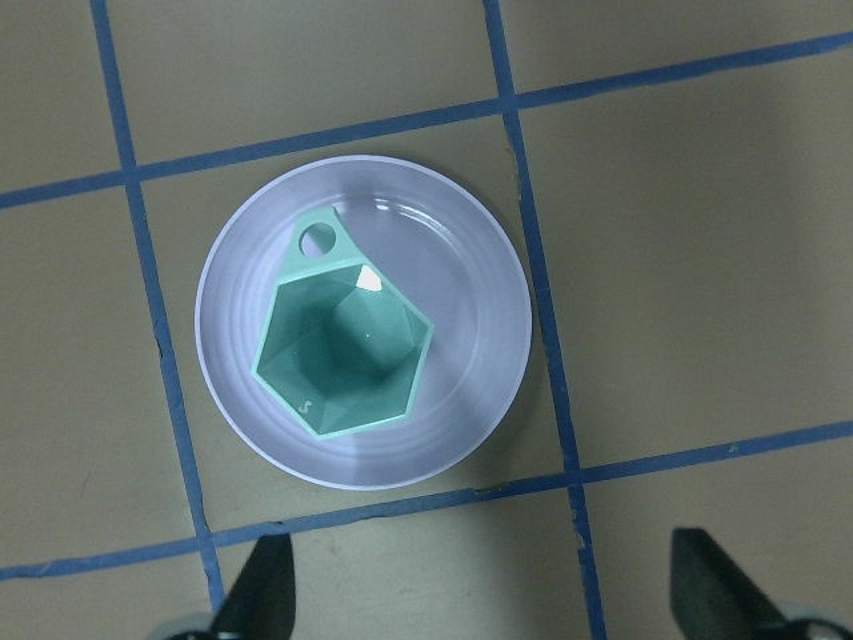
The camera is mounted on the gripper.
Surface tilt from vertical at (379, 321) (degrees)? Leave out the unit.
88

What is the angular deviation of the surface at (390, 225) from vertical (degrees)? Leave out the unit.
83

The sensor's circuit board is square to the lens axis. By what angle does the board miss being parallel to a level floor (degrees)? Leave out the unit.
3

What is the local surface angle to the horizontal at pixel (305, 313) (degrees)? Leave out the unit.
84

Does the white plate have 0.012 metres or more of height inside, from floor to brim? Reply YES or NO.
YES

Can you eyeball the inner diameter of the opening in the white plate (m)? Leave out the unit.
0.193

